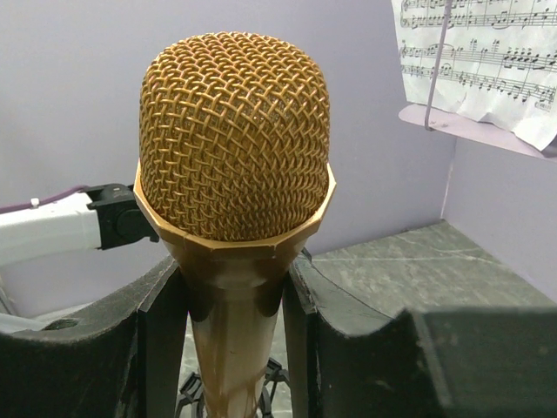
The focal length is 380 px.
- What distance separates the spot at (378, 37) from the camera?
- 710 mm.
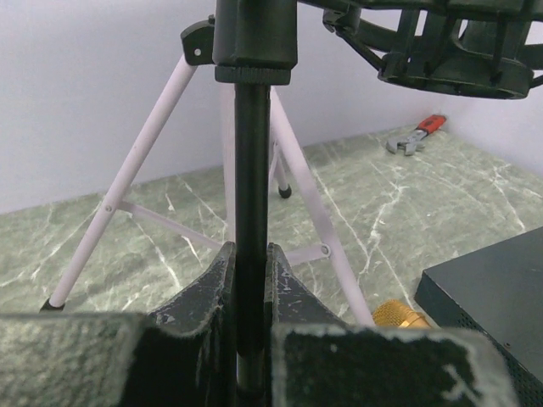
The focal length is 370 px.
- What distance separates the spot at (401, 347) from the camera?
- 32 mm.
